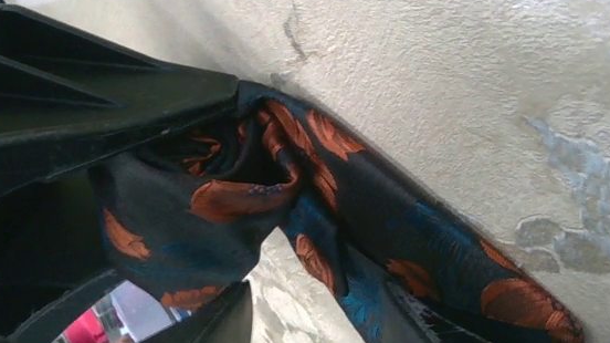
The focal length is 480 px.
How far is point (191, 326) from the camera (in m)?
0.10
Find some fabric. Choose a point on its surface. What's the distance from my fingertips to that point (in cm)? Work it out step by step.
Where the fingertips would meet: at (313, 286), depth ≈ 14.6 cm
Fabric: at (265, 172), depth ≈ 15.2 cm
Ahead = object depth − fingertip depth = 15.2 − 14.6 = 0.6 cm
Right of the fingertips ≈ -1.5 cm
Down from the fingertips ≈ -3.5 cm
Straight-line distance = √(ahead² + right² + down²) = √(0.6² + (-1.5)² + (-3.5)²) = 3.9 cm
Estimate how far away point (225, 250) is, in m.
0.14
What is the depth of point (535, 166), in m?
0.10
